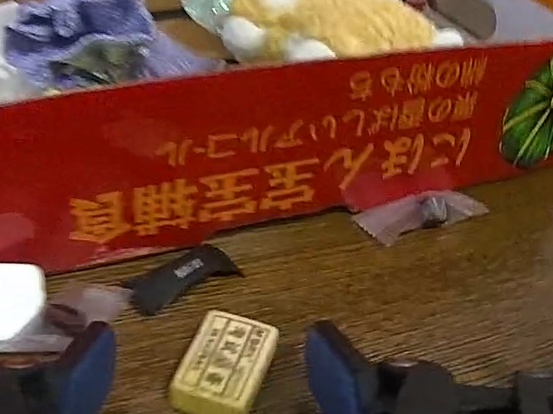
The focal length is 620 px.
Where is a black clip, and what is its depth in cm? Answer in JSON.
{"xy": [187, 279], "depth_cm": 20.3}
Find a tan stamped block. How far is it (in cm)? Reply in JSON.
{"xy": [225, 368], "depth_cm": 16.4}
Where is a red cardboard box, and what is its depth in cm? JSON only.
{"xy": [133, 167], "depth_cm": 18.9}
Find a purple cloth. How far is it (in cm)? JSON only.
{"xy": [92, 35], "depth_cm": 21.5}
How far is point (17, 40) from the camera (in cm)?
22.3
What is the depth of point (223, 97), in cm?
18.3
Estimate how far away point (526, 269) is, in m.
0.211
